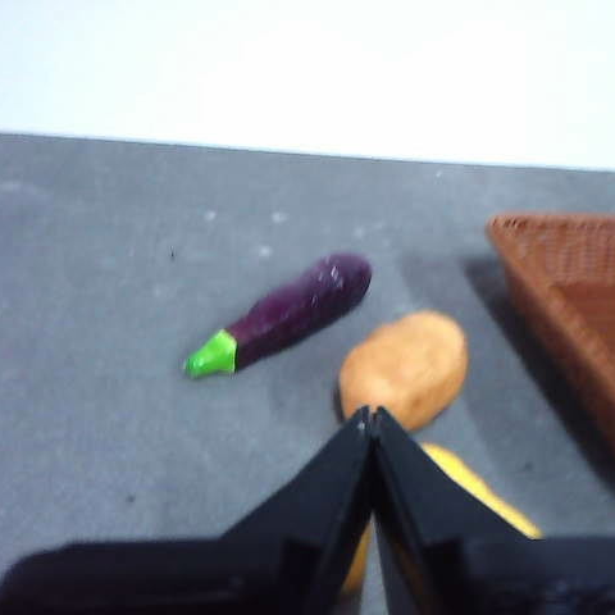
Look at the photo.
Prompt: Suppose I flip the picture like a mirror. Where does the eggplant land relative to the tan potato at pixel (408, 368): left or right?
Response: right

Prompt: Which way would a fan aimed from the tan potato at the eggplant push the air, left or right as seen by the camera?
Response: left

